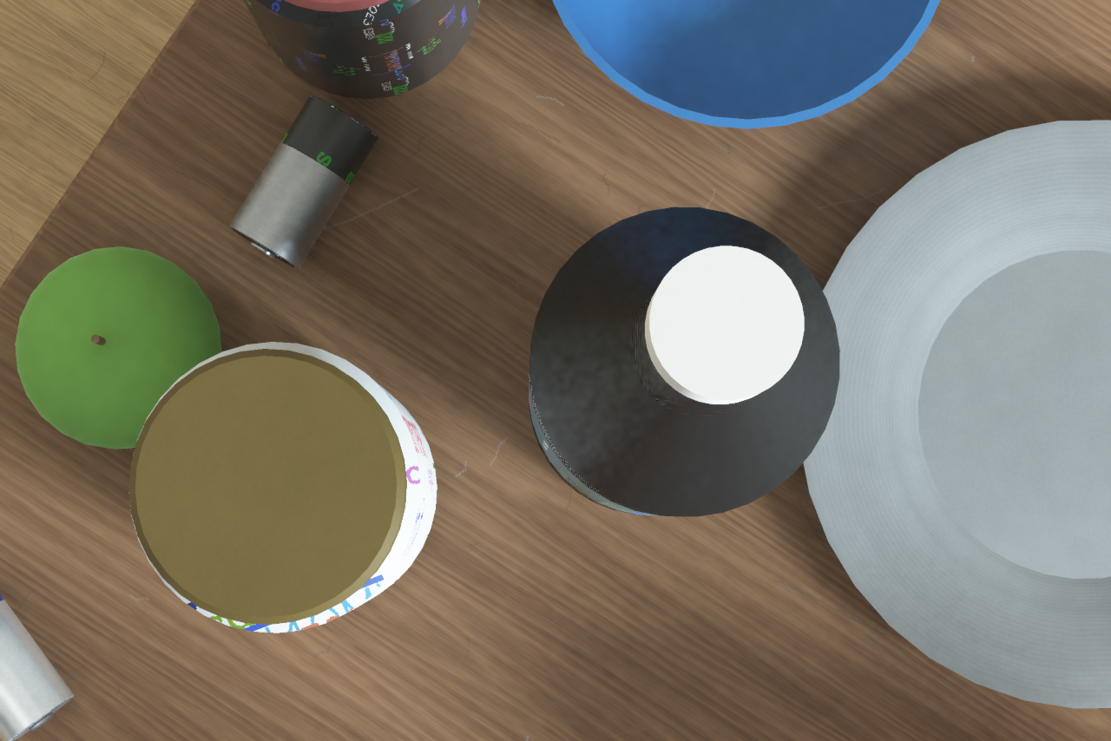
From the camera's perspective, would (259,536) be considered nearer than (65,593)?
Yes

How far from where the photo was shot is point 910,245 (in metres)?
0.73

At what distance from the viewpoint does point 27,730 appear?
713 mm

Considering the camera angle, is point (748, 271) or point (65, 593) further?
point (65, 593)

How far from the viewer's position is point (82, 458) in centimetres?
73.3

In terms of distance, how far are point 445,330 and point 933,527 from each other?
17.0 centimetres

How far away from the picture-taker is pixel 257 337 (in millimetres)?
736

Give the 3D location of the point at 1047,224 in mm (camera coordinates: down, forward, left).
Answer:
(-48, 733, -160)

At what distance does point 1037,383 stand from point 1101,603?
0.242 feet

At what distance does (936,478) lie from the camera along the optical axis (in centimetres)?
73.2

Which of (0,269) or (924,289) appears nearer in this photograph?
(924,289)

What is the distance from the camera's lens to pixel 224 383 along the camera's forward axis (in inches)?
23.36

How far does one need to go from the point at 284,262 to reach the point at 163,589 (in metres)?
0.11

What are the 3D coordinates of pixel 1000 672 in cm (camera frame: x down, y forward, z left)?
(9.6, 71.6, -14.1)

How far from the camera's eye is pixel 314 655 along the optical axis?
28.73 inches

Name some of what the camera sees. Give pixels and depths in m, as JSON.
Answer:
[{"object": "battery", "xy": [304, 181], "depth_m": 0.713}]

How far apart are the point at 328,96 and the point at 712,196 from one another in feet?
0.43

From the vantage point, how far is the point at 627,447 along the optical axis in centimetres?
52.3
